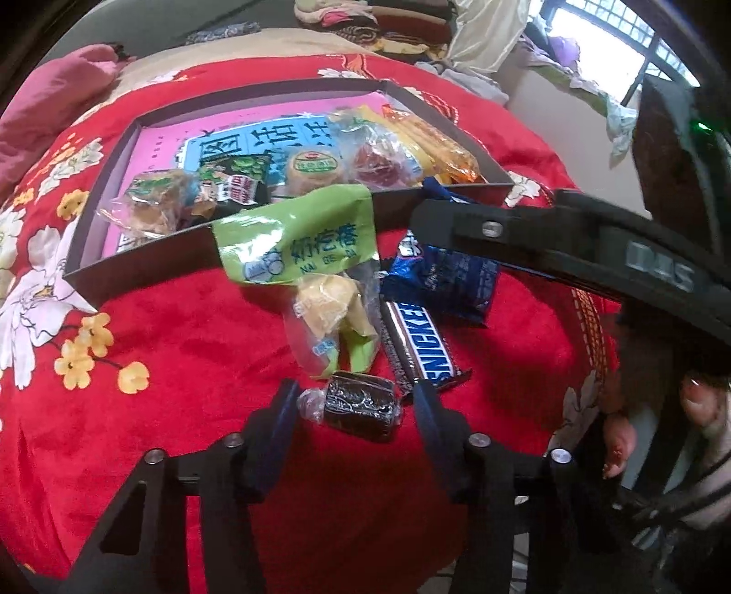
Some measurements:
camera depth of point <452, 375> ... 5 inches.
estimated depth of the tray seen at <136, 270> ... 4 inches.
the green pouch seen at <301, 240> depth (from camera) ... 5 inches.
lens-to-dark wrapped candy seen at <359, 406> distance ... 4 inches.
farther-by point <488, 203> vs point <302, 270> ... 2 inches.
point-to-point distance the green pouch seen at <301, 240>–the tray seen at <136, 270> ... 3 inches.
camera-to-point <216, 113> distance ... 9 inches.
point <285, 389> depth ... 4 inches.
